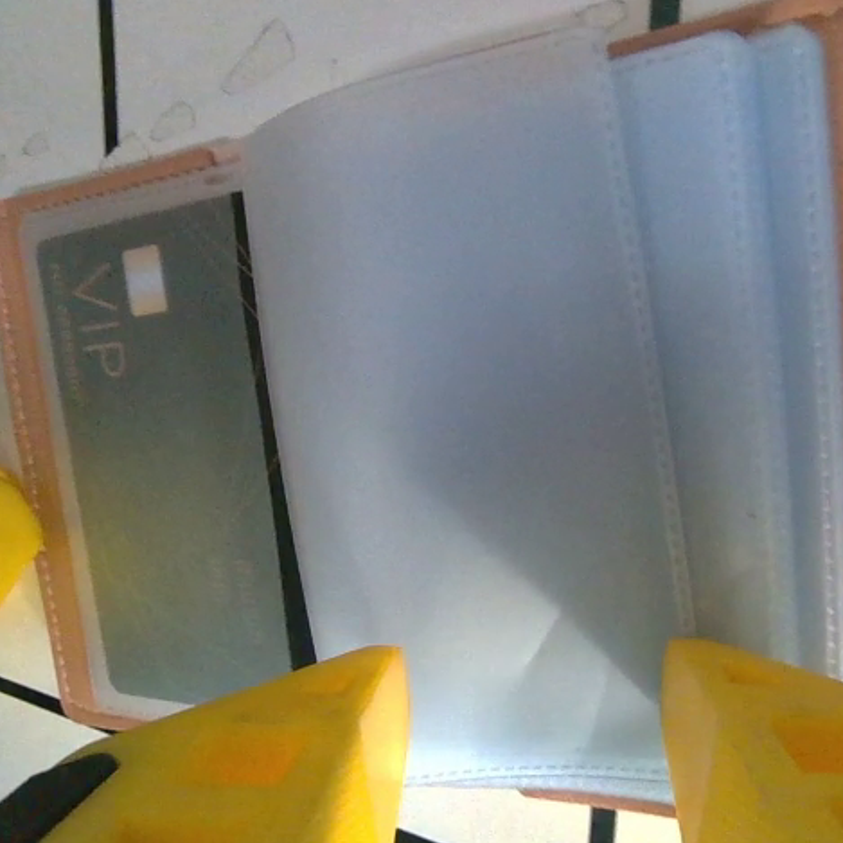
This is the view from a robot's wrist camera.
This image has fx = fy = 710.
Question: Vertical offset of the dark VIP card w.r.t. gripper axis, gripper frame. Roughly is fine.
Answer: Up 39 mm.

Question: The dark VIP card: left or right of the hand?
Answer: Left.

